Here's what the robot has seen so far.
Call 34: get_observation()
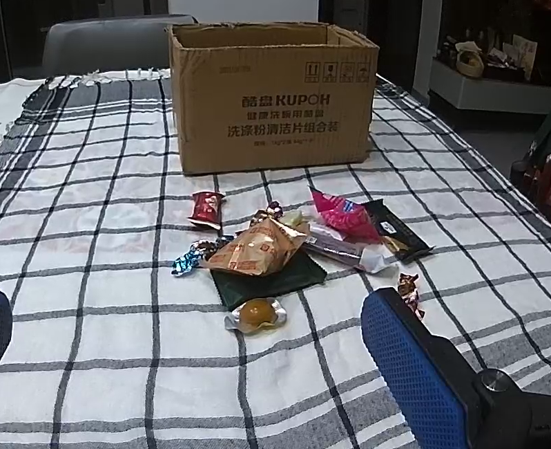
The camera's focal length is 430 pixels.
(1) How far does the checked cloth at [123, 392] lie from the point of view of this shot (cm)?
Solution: 26.1
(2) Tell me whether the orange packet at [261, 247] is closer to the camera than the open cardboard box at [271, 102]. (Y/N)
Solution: Y
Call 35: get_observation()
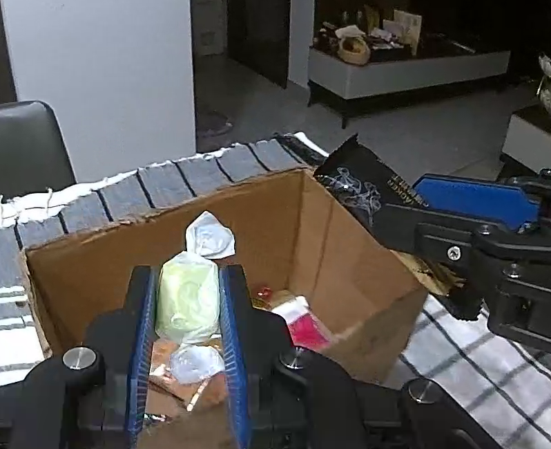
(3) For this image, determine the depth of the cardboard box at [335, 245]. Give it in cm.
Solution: 35.6
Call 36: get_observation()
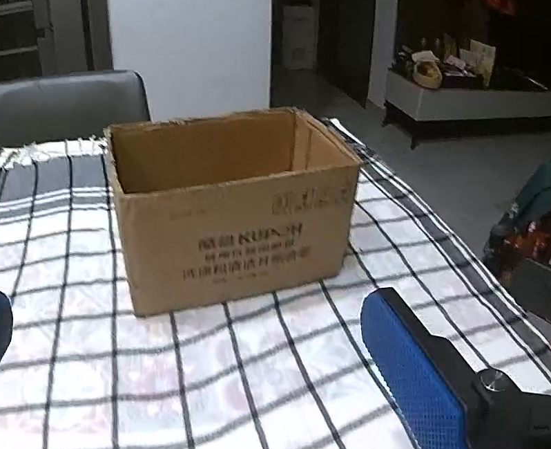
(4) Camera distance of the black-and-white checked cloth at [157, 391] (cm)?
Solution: 35.5
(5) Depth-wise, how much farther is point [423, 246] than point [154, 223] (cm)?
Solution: 20.3
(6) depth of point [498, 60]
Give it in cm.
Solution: 263.7
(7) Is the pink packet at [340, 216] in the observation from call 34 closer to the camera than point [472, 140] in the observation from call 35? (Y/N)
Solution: Y
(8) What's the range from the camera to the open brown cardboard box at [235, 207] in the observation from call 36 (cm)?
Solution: 37.6
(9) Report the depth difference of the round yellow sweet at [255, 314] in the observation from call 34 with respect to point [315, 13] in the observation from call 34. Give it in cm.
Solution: -124.5
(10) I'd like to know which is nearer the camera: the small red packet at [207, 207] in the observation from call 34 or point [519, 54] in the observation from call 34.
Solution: small red packet at [207, 207] in the observation from call 34
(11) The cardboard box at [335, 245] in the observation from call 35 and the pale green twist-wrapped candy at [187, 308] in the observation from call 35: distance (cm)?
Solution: 24.7
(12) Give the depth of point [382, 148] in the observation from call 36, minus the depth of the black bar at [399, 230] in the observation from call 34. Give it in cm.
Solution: 209.4
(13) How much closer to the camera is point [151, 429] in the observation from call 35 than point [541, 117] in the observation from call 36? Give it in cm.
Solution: 272.2
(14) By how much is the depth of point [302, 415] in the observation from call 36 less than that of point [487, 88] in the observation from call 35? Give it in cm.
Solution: 287.0
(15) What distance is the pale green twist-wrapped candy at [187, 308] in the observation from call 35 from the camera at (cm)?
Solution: 12.1
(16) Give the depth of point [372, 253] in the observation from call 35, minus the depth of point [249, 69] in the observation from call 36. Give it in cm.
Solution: -123.8
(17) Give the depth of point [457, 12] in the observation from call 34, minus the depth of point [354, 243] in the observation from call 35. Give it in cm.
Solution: 203.7
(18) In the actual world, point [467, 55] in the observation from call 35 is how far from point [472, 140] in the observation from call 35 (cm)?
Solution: 74.3
